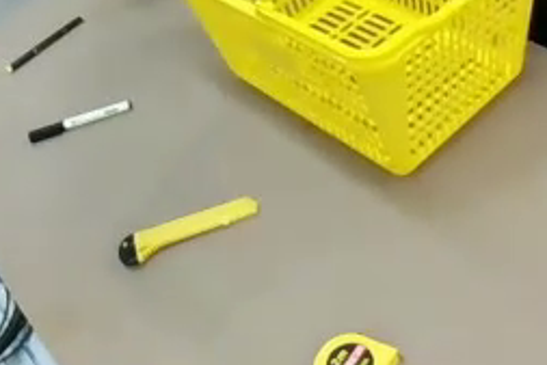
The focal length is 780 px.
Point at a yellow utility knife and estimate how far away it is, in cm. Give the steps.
Location: (143, 245)
Opposite edges: (119, 256), (252, 198)
Size in the image = sqrt((252 - 119)**2 + (256 - 198)**2) = 145 px
Real size ~ 14.4 cm
Depth = focal length * real size / size in the image = 780 * 14.4 / 145 = 77.5 cm
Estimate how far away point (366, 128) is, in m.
0.699
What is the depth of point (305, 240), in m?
0.730
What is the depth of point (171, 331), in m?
0.704
